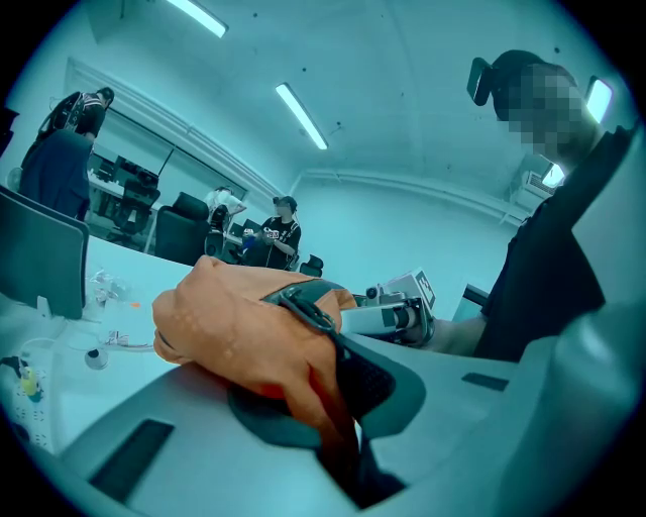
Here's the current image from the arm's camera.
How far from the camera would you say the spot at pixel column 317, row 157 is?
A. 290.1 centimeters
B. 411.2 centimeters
A. 290.1 centimeters
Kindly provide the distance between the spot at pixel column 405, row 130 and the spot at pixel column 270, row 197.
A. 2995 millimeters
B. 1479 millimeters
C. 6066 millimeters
A. 2995 millimeters
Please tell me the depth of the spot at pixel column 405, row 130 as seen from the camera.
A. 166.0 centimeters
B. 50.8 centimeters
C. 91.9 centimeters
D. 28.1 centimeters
A. 166.0 centimeters
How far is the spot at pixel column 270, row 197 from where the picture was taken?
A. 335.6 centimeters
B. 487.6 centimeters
A. 335.6 centimeters
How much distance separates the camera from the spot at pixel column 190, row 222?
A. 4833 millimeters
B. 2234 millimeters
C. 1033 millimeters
C. 1033 millimeters
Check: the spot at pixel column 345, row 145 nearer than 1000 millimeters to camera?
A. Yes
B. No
B. No
